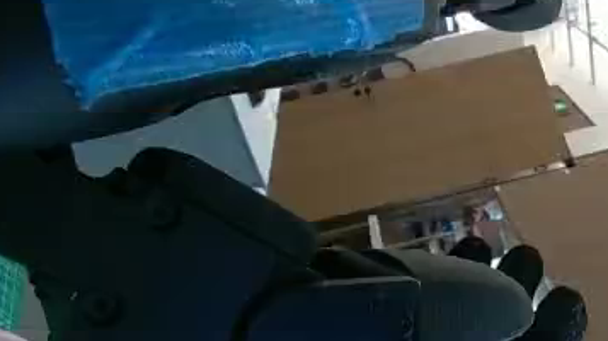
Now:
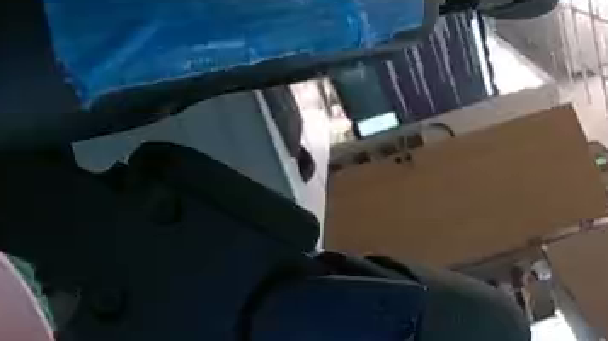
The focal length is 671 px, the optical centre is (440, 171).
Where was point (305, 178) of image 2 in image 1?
[254, 104]
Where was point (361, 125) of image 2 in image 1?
hidden
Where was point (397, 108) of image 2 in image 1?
hidden
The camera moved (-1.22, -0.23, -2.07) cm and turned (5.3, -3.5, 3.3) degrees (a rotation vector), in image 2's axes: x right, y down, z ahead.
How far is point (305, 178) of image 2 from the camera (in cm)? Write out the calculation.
Match in image 1: (254, 104)
Lens distortion: small
Corrected for the turn = (254, 104) rotated by (-5.3, 3.5, -3.3) degrees = (296, 176)
Disparity in x = 296 - 305 = -9 px, too small to triangulate
Estimated depth ~ 136.5 cm
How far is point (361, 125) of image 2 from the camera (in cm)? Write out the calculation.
Match in image 1: hidden, so can't triangulate
Estimated depth ~ 148.1 cm
